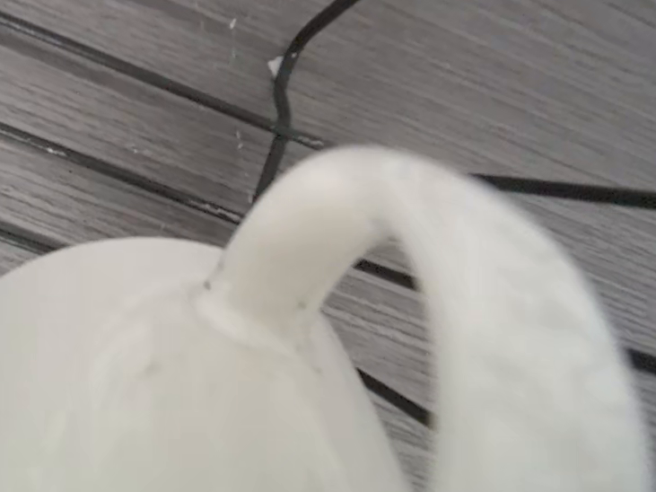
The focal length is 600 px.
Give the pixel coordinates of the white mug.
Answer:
[159,457]

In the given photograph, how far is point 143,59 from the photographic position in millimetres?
172

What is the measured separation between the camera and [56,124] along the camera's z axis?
6.40 inches

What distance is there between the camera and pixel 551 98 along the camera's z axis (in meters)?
0.233

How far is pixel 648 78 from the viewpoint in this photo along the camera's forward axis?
0.813 feet

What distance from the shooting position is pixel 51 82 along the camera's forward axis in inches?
6.32

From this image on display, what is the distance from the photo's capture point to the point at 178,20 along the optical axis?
0.175 m

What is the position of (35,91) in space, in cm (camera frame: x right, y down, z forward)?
(-8.5, -4.3, 15.9)

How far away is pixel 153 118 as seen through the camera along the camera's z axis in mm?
175

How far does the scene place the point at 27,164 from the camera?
16.0cm

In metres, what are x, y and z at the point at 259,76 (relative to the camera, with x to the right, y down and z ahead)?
(-0.023, -0.050, 0.188)
